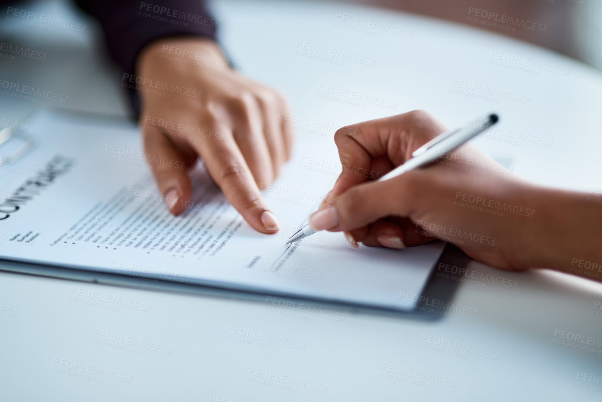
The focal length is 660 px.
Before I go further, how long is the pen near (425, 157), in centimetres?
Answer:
Approx. 13 centimetres
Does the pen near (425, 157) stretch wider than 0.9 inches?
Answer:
Nope
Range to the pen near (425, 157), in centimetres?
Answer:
Approx. 37 centimetres
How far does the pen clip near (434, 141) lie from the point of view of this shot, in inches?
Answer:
Approx. 15 inches
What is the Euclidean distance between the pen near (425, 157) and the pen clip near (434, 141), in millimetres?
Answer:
Approx. 10 millimetres
